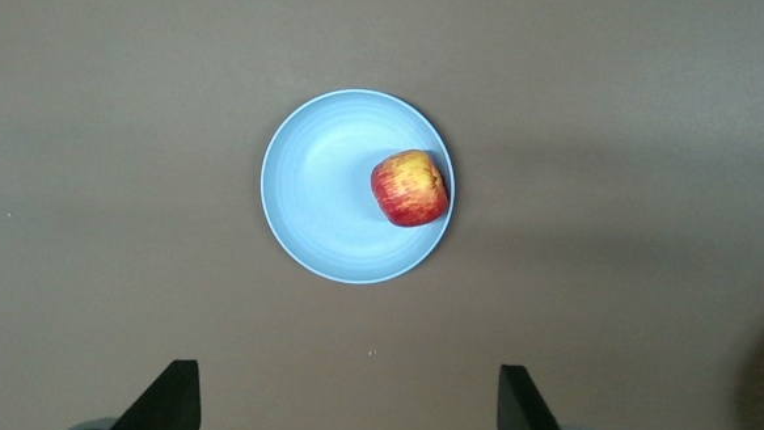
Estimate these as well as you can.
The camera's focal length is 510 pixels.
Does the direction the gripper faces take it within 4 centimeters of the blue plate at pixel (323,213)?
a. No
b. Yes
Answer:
a. No
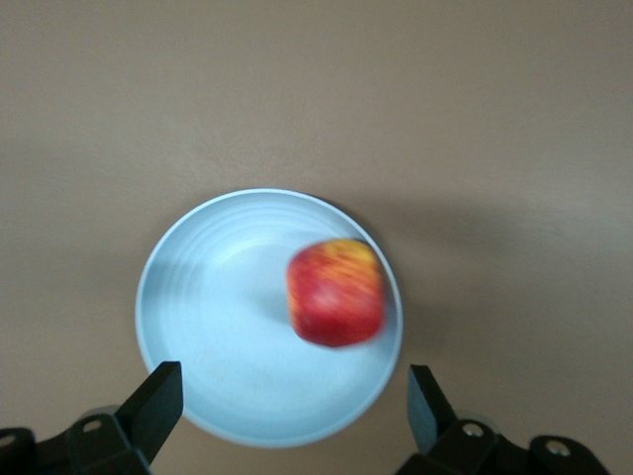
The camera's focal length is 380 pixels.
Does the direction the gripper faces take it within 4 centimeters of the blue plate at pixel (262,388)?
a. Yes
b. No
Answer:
b. No
